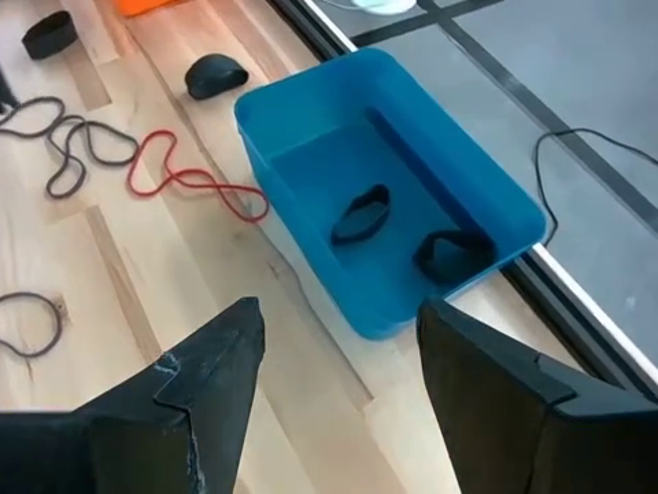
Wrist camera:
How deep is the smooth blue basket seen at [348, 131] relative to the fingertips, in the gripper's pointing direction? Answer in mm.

It's 284 mm.

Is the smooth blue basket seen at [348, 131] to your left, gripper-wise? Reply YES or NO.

NO

